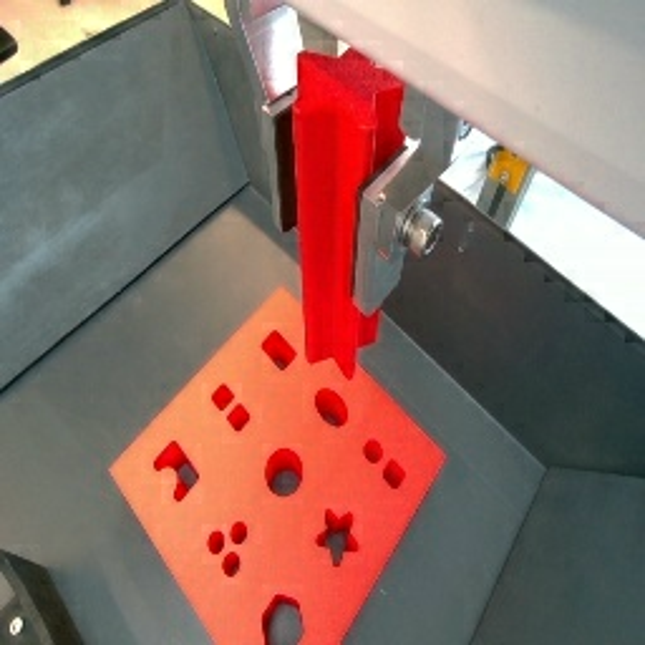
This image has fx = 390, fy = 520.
Report the depth value at the surface at x=278, y=255. I need it in m. Round it. Leave out the unit. Answer: 0.55
From where this photo was taken, how far away is the board @ x=308, y=419, in m? Round it. Leave out the unit. Answer: 0.39
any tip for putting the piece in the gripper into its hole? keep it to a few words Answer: keep it upright and line up its edges
Please tell me the depth of the surface at x=275, y=263 as seen from the camera. I need it in m. Round it. Leave out the unit. Answer: 0.54
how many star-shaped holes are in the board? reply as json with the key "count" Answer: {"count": 1}
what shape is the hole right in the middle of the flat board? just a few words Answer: round, like a circle
